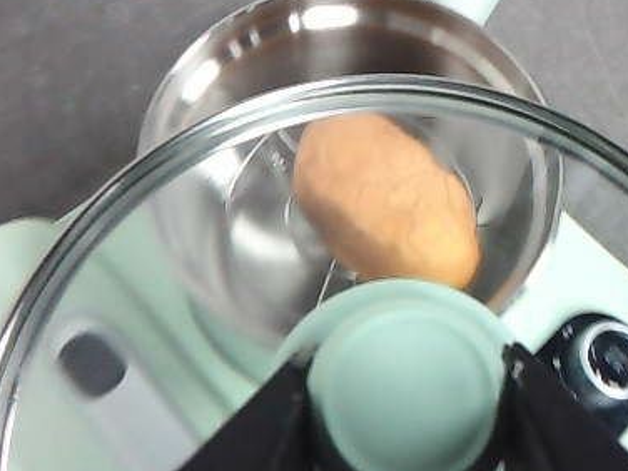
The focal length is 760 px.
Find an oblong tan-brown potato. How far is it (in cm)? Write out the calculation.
Pixel: (389, 211)
Endpoints: (293, 188), (473, 207)
Apparent size = sqrt((473 - 293)**2 + (207 - 188)**2) = 181 px
Real size ~ 6.8 cm
Depth = focal length * real size / apparent size = 760 * 6.8 / 181 = 28.6 cm
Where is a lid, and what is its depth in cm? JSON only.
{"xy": [465, 189], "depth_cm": 29.1}
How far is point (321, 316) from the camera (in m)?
0.117
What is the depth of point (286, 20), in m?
0.307
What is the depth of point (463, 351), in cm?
10.6
